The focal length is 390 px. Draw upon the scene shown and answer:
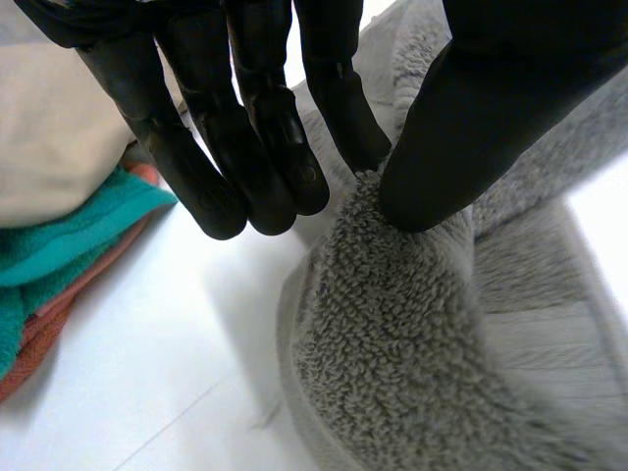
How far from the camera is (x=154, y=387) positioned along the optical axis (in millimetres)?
208

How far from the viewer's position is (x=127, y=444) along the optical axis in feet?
0.649

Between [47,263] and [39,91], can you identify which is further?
[39,91]

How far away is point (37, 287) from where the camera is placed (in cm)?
22.4

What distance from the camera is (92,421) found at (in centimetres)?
20.9

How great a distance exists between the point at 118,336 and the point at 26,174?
111mm

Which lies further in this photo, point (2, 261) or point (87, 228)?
point (87, 228)

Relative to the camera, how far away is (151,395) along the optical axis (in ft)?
0.678

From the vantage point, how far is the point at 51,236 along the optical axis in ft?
0.733

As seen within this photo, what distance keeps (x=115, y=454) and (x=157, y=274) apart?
0.102 meters

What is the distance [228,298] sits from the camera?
22.1 cm

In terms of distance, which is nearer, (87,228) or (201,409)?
(201,409)

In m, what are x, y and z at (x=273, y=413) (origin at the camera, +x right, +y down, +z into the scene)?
(-0.020, 0.085, 0.186)

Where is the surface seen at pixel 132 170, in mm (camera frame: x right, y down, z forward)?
(-149, -56, 315)

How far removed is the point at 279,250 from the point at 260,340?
5.4 centimetres

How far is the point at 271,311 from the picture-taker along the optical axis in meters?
0.213

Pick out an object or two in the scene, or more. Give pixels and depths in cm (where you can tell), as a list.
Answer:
- towel (412,333)
- teal cloth (49,254): 21.6 cm

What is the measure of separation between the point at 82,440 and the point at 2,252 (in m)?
0.111
